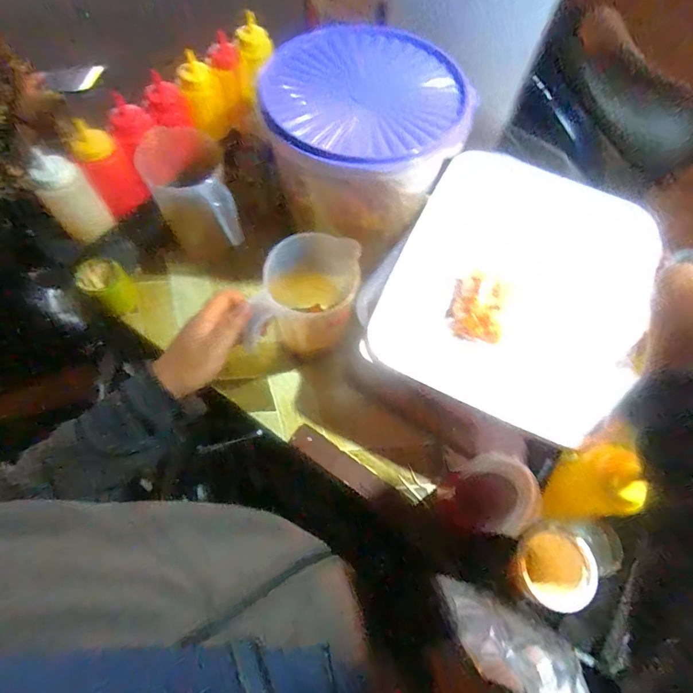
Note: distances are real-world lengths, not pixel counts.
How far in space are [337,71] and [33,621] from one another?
58.0 cm

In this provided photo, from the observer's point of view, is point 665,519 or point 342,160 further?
point 342,160

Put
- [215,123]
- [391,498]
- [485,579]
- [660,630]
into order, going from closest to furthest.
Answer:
[660,630] → [485,579] → [391,498] → [215,123]

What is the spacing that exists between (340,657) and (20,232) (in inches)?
25.29

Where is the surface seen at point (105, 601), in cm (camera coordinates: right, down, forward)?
(-12.8, 13.5, 22.3)

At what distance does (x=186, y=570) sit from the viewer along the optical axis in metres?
0.280

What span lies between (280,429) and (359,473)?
0.121 meters

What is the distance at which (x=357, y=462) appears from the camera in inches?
21.61

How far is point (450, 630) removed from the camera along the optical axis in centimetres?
40.7

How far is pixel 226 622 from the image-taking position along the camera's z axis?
10.53 inches

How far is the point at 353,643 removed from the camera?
0.340 m

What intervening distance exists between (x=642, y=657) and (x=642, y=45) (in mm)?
1344

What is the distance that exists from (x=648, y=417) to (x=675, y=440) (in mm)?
16

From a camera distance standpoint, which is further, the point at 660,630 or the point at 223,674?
the point at 223,674

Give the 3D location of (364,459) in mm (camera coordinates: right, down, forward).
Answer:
(24, 149, 550)

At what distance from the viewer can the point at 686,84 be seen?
42.72 inches

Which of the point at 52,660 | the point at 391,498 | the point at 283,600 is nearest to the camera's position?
the point at 52,660

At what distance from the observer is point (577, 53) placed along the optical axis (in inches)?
42.21

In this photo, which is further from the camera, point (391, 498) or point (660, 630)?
point (391, 498)

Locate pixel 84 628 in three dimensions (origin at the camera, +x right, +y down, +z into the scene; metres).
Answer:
(-0.126, 0.135, 0.202)

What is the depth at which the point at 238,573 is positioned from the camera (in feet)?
1.013

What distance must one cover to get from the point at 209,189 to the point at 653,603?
1.868 ft

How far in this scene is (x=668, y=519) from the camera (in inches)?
8.78
